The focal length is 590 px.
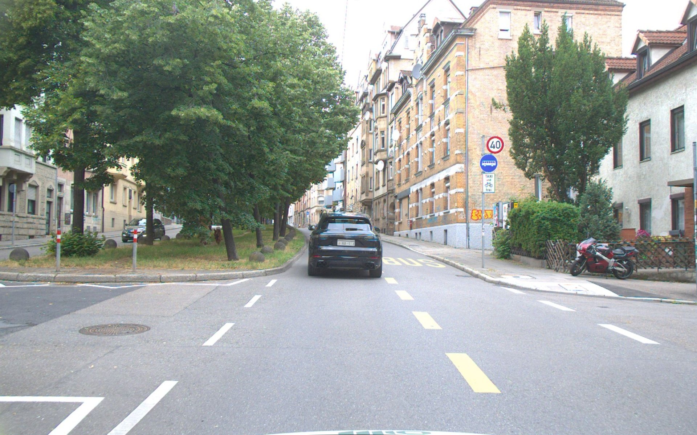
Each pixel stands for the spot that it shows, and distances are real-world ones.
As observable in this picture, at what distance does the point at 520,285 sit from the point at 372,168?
168ft

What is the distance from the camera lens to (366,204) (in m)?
68.3

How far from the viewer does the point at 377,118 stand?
58.1 m

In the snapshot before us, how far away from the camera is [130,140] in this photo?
15.8 meters

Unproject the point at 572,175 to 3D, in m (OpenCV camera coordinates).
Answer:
(8.14, -1.37, 21.85)

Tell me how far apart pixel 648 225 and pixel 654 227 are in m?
0.96

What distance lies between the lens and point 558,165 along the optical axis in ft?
74.7

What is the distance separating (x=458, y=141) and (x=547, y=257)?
1449cm

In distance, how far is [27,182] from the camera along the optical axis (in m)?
34.0

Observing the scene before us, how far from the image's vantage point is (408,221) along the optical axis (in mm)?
48532

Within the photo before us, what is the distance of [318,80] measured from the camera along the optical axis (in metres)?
18.2

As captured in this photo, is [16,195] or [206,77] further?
[16,195]

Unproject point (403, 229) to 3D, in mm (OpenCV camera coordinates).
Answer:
(4201, 1264, 50389)

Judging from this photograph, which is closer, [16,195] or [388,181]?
[16,195]

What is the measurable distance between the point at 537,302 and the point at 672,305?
131 inches

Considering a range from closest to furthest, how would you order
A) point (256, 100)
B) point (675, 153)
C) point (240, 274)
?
point (240, 274) < point (256, 100) < point (675, 153)

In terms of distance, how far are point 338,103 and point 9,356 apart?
63.5ft

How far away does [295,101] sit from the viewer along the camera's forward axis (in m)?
22.9

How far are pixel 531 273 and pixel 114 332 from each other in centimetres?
1316

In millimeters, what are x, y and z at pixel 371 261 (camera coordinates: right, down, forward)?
(415, 1114, 14476)

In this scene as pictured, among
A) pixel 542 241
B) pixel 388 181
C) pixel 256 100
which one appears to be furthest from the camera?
pixel 388 181

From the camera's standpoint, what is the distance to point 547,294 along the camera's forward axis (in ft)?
45.4

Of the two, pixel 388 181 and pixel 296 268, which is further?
pixel 388 181
